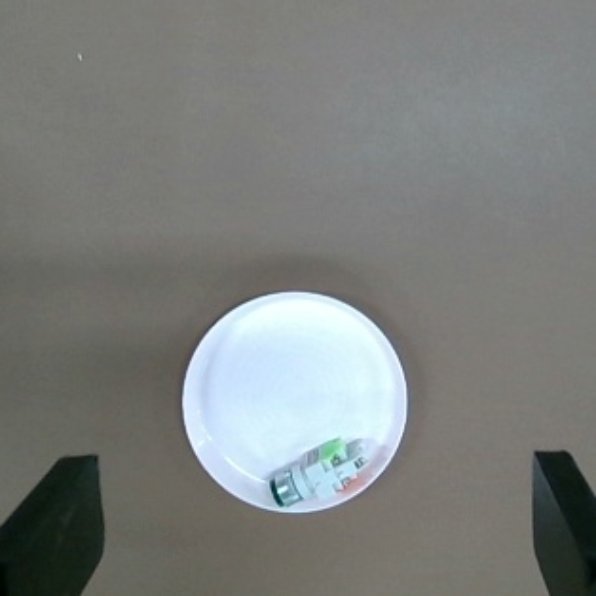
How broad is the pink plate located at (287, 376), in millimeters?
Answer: 185
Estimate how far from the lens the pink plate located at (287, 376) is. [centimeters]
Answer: 61.7
